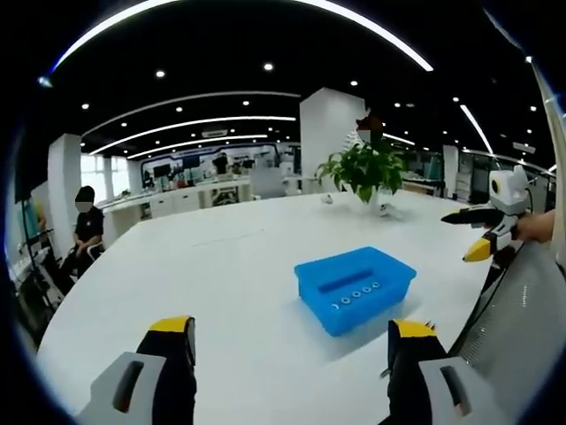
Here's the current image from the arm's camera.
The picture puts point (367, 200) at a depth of 27.0 inches.
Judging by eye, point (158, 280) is 12.9 inches from the camera.
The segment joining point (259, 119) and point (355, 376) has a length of 220.6 inches.
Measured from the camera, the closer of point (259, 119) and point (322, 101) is point (322, 101).
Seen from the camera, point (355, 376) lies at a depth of 5.9 inches.
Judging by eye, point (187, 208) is 89.4 inches from the camera.
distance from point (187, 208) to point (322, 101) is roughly 111.2 inches
